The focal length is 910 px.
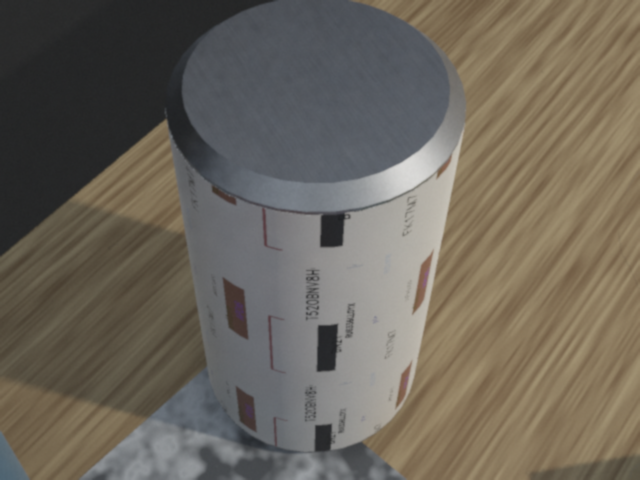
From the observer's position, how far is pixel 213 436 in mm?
279

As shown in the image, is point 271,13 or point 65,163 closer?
point 271,13

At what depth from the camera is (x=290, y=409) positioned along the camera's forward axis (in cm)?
25.0

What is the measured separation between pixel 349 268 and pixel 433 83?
0.044 meters

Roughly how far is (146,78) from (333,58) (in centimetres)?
57.2

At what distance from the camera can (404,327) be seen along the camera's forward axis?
0.234 m

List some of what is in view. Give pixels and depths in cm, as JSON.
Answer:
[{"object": "can", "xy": [313, 211], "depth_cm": 18.1}]

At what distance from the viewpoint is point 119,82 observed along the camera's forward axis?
722 mm

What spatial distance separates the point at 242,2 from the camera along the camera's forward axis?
0.809m

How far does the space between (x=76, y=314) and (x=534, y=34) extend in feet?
0.743

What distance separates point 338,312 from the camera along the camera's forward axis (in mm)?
211

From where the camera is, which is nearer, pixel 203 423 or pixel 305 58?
pixel 305 58

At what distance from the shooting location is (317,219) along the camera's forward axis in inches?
7.20

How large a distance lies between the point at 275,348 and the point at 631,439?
0.125m

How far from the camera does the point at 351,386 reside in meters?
0.242

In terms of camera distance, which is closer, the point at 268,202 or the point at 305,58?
the point at 268,202

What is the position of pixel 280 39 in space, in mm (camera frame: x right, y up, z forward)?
(-9, 45, 206)

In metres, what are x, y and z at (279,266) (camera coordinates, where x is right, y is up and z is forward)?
(-0.009, -0.006, 0.197)
